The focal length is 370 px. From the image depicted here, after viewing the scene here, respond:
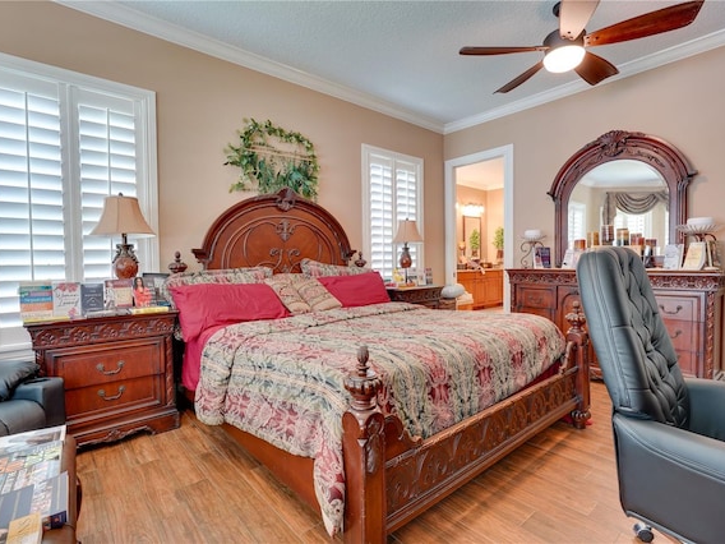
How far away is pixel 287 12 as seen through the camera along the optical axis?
2.82 m

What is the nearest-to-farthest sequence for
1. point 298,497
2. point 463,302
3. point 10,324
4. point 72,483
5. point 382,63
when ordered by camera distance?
point 72,483, point 298,497, point 10,324, point 382,63, point 463,302

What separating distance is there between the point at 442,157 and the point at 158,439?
4.95 m

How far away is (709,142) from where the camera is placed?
341 centimetres

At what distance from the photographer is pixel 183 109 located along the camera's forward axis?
312 centimetres

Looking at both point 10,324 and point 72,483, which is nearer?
point 72,483

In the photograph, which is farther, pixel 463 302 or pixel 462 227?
pixel 462 227

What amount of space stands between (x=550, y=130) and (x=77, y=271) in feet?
16.3

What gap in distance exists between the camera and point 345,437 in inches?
53.5

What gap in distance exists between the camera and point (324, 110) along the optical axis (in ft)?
13.5

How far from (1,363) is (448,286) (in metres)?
4.16

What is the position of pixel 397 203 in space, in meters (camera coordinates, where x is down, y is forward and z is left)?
(-0.91, 4.90, -0.46)

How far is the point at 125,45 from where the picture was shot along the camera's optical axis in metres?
2.83

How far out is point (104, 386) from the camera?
2298 millimetres

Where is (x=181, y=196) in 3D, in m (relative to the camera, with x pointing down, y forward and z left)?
(-0.66, 3.12, 1.57)

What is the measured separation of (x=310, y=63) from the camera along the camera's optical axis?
361 cm

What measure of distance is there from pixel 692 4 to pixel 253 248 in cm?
342

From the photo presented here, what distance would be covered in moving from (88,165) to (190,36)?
4.67 feet

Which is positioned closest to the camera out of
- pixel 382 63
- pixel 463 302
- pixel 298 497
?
pixel 298 497

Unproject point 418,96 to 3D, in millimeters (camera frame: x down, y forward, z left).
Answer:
(-2117, 4434, -664)

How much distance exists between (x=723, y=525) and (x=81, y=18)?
4.36 metres

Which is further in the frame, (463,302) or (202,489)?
(463,302)

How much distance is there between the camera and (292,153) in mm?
3828
